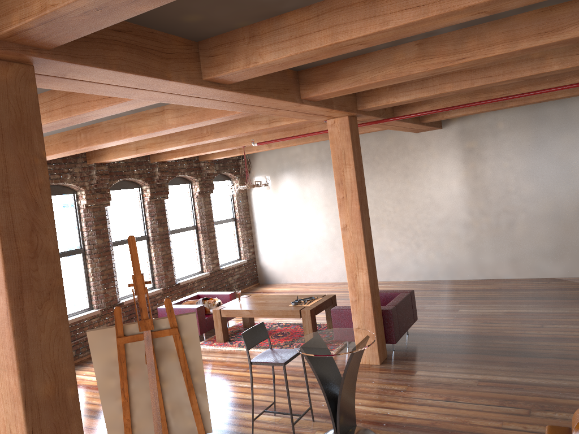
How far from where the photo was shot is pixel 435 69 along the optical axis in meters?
4.17

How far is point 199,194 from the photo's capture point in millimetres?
10943

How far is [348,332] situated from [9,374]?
9.71ft

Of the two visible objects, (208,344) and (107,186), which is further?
(107,186)

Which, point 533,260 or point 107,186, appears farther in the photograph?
point 533,260

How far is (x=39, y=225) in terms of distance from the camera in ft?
8.02

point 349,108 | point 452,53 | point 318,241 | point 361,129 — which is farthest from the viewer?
point 318,241

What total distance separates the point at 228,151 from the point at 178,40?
23.9 ft

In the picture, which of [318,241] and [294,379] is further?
[318,241]

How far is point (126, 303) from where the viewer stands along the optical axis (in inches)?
349

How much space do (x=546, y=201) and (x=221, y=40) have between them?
315 inches

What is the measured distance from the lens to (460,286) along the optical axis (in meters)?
9.58

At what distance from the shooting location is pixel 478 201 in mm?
9884

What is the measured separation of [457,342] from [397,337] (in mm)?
835

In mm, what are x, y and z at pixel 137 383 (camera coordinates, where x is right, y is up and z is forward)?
(-1021, -1279, 3368)

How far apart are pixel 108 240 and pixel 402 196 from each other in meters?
5.91

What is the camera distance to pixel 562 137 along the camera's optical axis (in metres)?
9.09

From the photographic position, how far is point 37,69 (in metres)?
2.59

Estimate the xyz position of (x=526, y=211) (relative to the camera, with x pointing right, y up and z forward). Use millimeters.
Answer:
(4485, -325, 9471)

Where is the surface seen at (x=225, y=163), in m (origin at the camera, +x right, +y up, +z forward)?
(-1.51, 0.73, 11.81)

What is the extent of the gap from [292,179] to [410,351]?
6089mm

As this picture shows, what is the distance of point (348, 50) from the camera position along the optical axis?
125 inches

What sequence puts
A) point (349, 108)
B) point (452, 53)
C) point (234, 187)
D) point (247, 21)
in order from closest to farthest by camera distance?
point (247, 21), point (452, 53), point (349, 108), point (234, 187)
